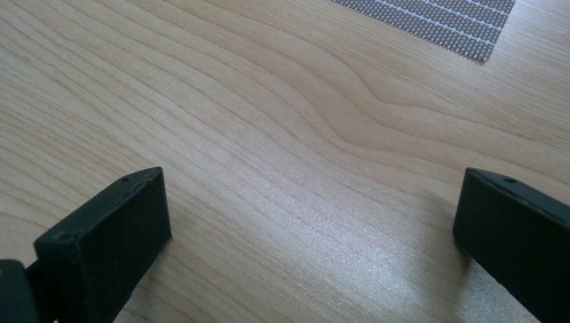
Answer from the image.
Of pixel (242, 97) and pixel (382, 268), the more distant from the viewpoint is pixel (242, 97).
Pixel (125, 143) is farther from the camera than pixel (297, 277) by 21 mm.
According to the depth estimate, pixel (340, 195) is 102 mm from the camera.
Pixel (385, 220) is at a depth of 98 mm.
